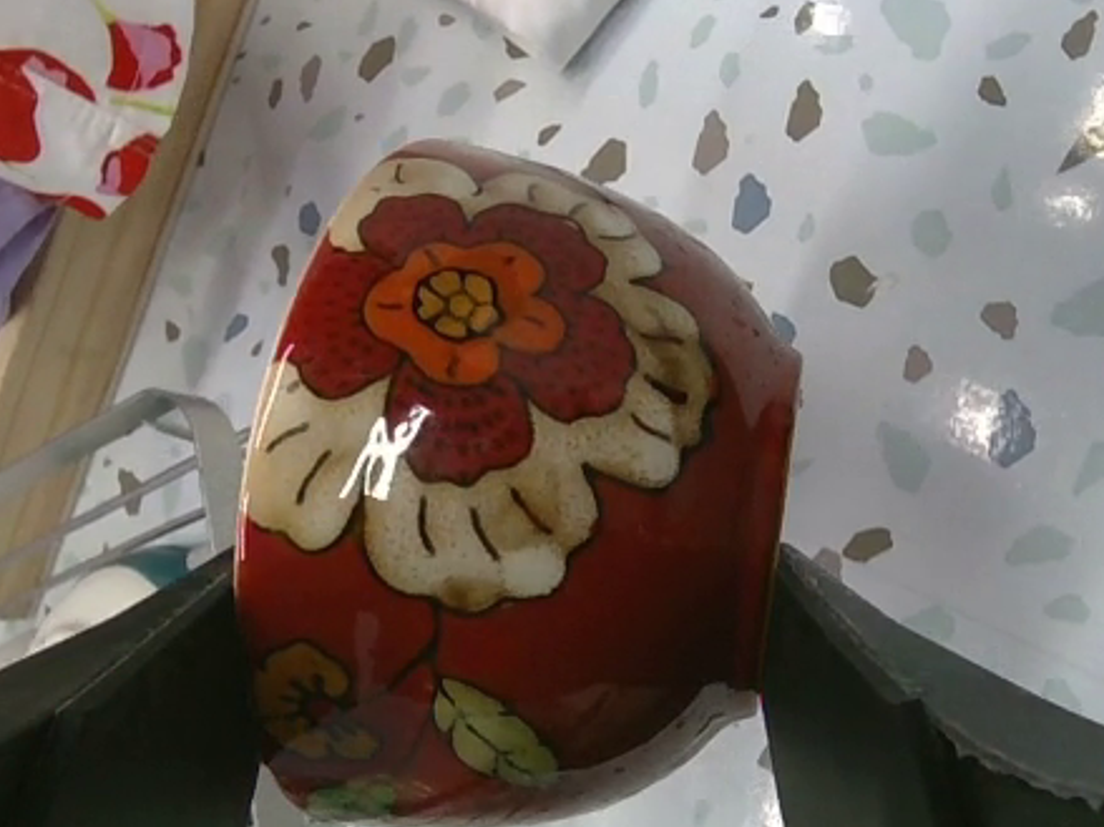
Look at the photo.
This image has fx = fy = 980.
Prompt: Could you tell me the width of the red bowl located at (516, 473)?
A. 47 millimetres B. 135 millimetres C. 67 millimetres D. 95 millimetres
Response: C

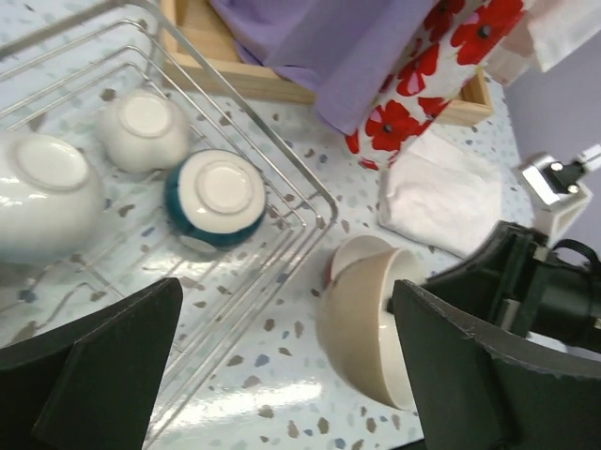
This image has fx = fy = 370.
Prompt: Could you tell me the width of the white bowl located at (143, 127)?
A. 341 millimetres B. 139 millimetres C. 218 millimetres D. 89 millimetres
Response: D

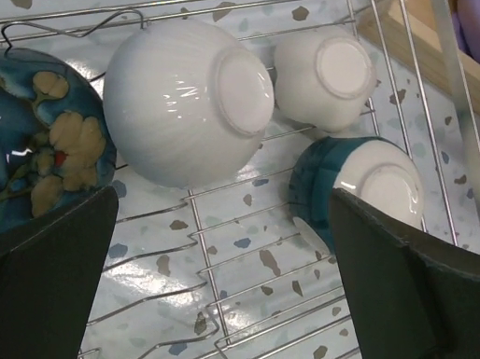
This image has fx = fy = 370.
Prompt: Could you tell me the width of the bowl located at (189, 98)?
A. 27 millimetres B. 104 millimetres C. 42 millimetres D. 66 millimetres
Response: B

